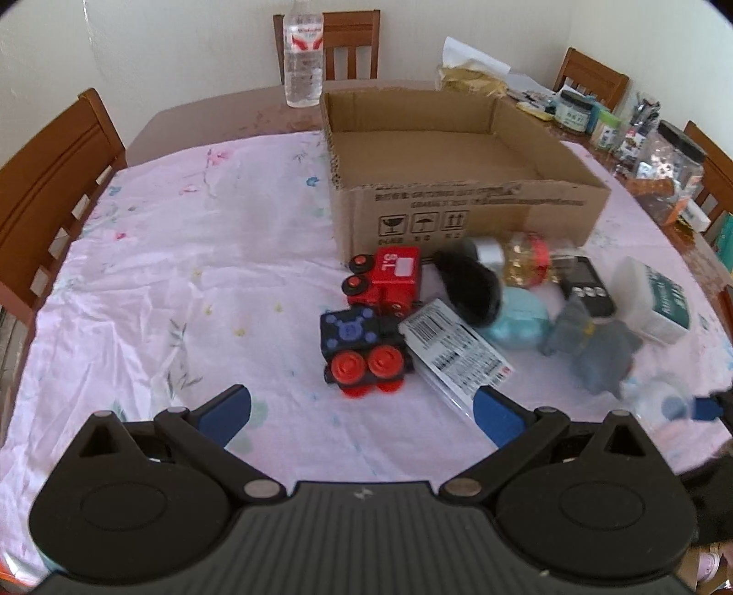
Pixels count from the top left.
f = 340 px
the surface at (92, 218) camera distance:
31.4 cm
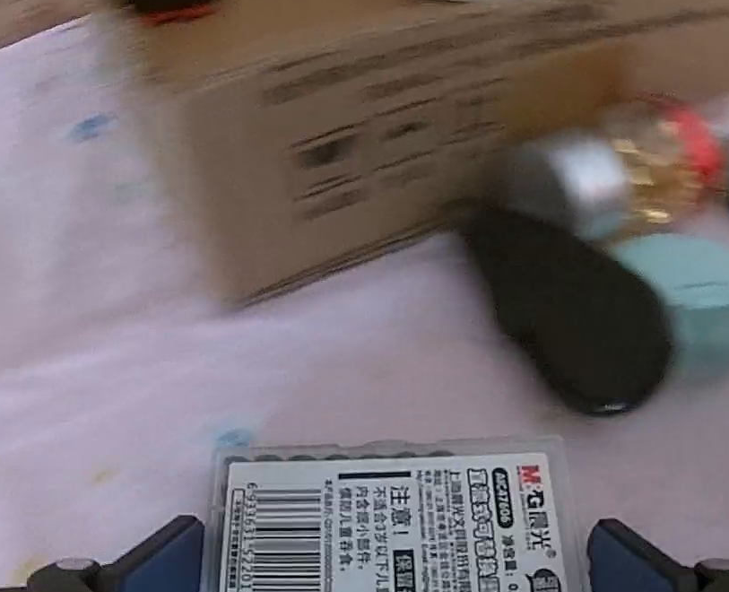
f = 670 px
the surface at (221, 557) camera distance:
13.3 cm
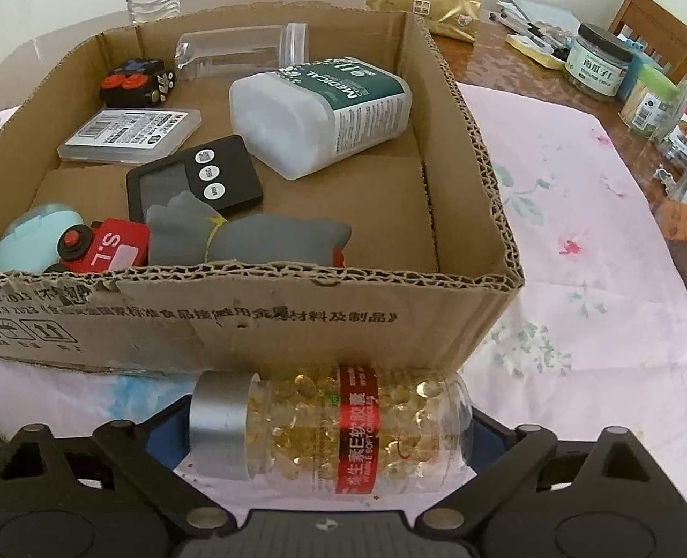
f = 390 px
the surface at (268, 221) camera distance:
13.8 cm
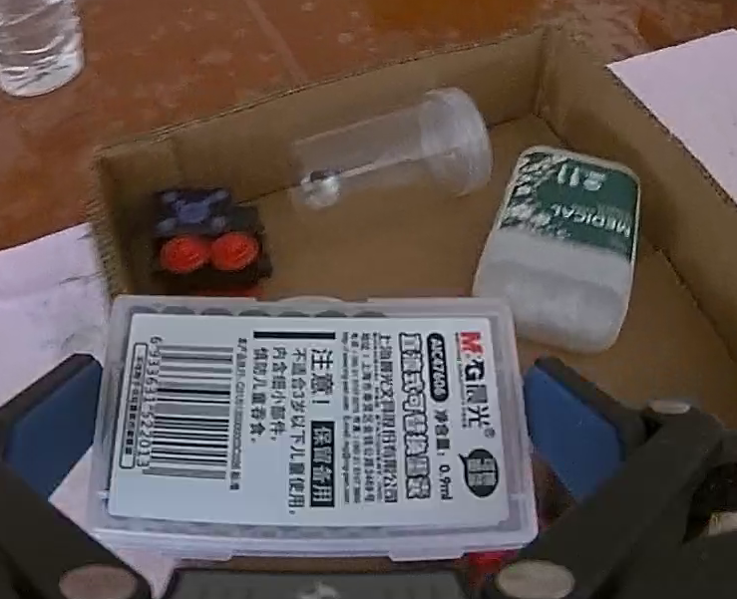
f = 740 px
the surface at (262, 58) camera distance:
45.0 cm
